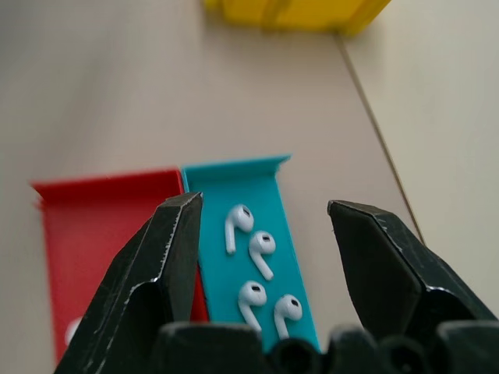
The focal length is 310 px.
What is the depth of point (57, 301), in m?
0.157
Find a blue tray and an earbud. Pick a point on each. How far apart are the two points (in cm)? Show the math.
Blue tray: at (219, 273), depth ~ 18.3 cm
Earbud: at (262, 243), depth ~ 19.2 cm
Difference in the image plane ~ 3.1 cm
Depth difference = 19.2 - 18.3 = 0.9 cm
Distance = sqrt(difference in the image plane**2 + depth difference**2) = sqrt(3.1**2 + 0.9**2) = 3.2 cm
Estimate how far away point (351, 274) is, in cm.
8.8
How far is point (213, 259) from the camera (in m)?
0.185
